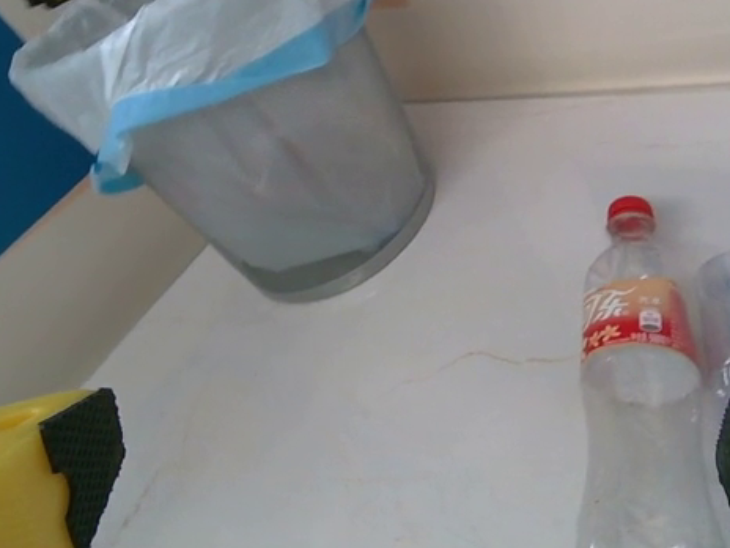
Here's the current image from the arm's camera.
What's the distance from the claw tips to the red-capped bottle at (637, 362)? Write numbers in words.
Twenty-five centimetres.
tcp to the bin at (258, 126) along the approach axis, how far
Write numbers in words.
Thirty-four centimetres.
In this picture, the bin at (258, 126) is left of the gripper or right?
Left.
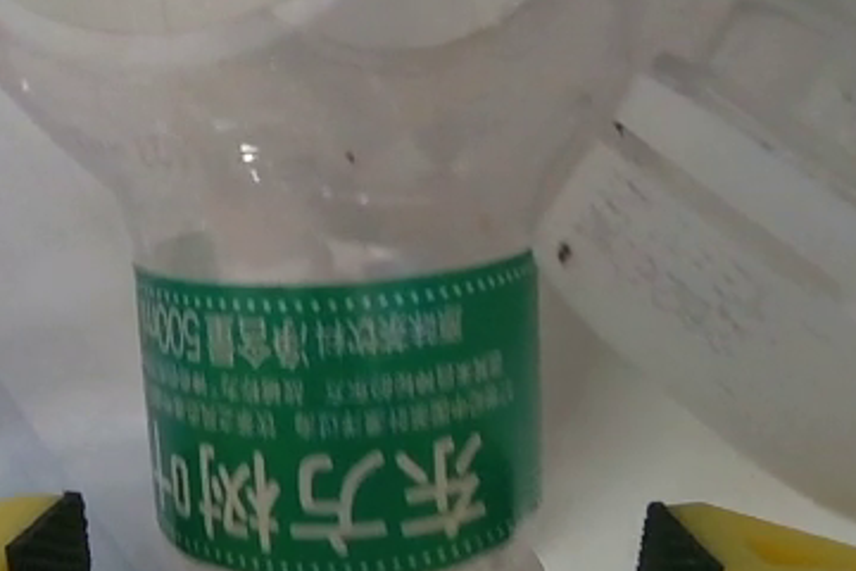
What's the distance from the claw tips to the bottle at (338, 427)? Write numbers in words.
Two centimetres.
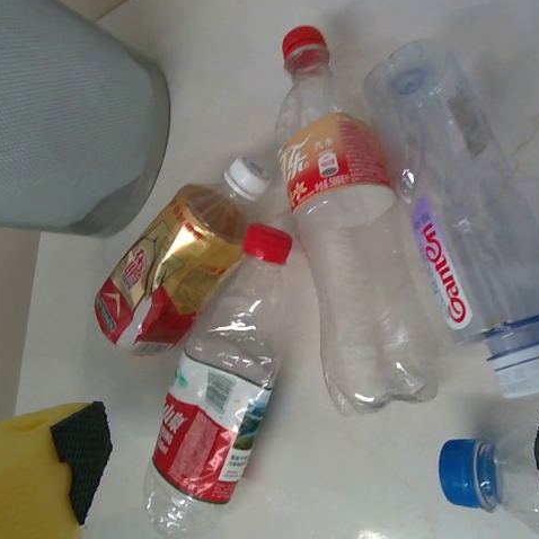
What's the distance from the claw tips to the bottles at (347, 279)? Write numbers in words.
Fifteen centimetres.
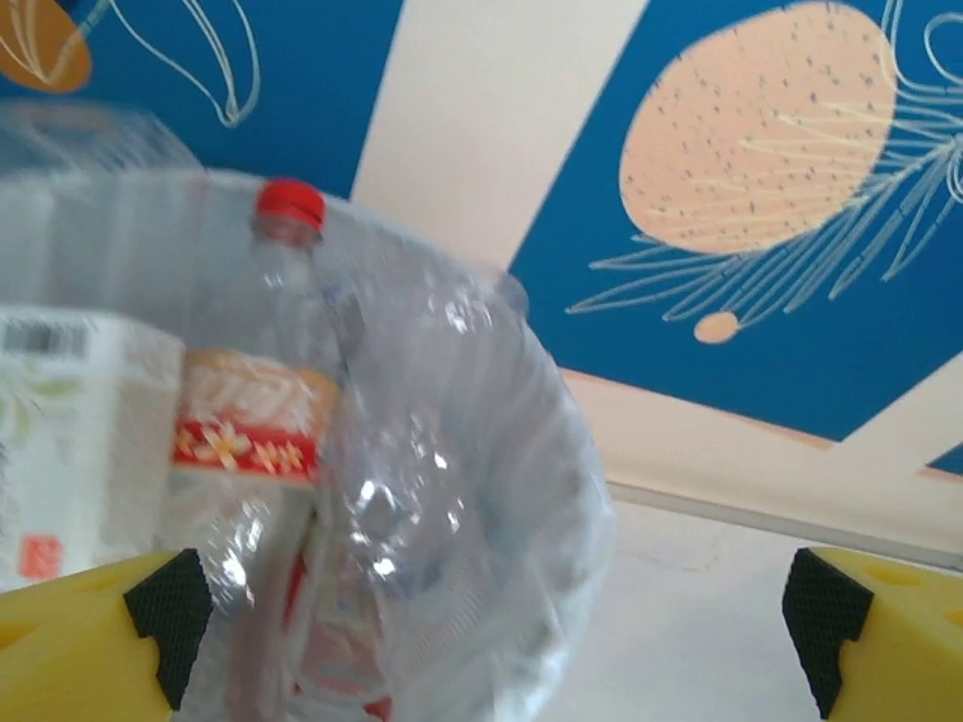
What's the distance from the claw tips to the speckled peach disc at (783, 136)? Write numbers in words.
Thirty-nine centimetres.
